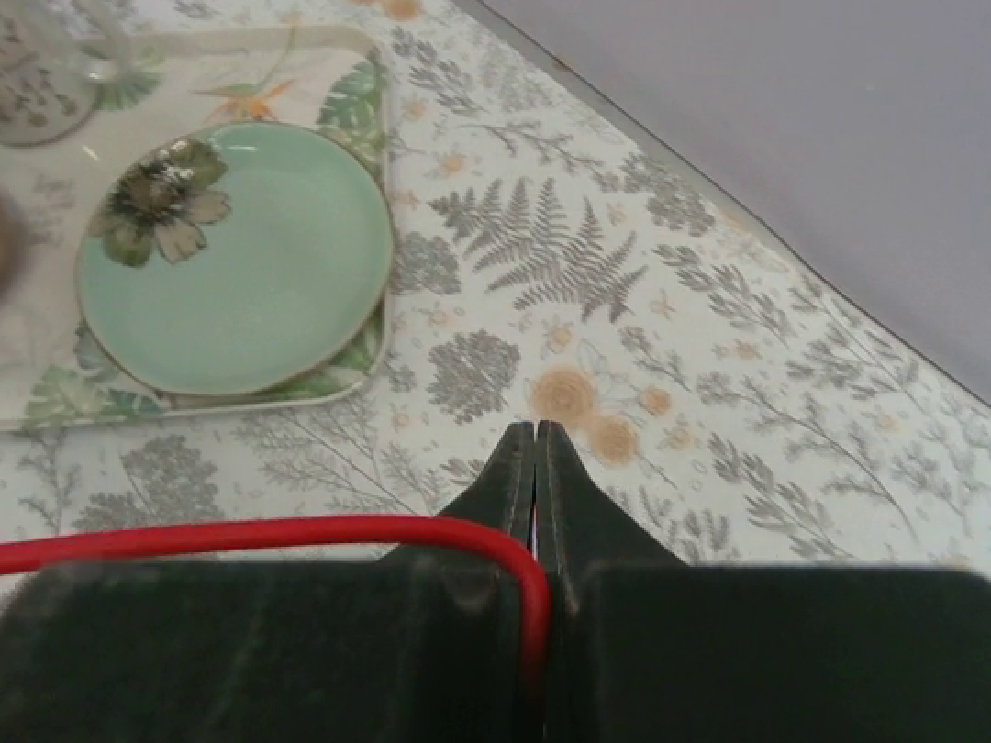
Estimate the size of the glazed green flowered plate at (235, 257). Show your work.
Physical size: about 19.6 cm
Opposite edges: (83, 310), (386, 209)
Size in the image = sqrt((386 - 83)^2 + (310 - 209)^2) = 319 px
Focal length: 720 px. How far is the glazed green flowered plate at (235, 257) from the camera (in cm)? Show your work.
Depth = focal length * physical size / size in the image = 720 * 19.6 / 319 = 44.2 cm
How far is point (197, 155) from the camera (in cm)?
49.1
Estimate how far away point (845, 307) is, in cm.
48.2
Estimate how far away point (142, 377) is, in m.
0.424
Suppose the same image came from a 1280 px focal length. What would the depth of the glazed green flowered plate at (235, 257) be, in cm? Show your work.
Depth = focal length * physical size / size in the image = 1280 * 19.6 / 319 = 78.6 cm
